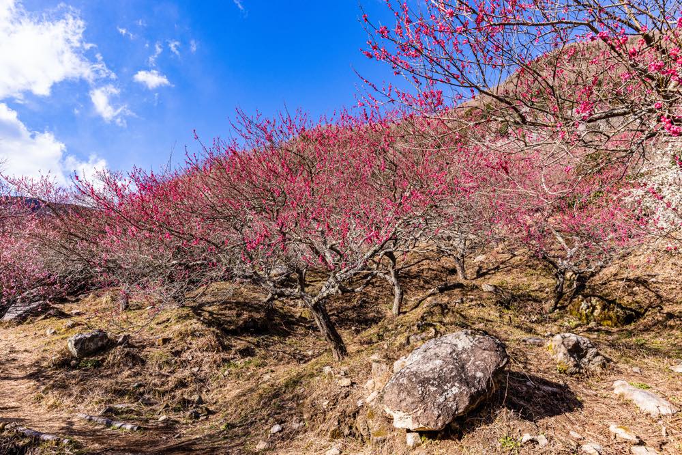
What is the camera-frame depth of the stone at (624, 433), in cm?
307.6
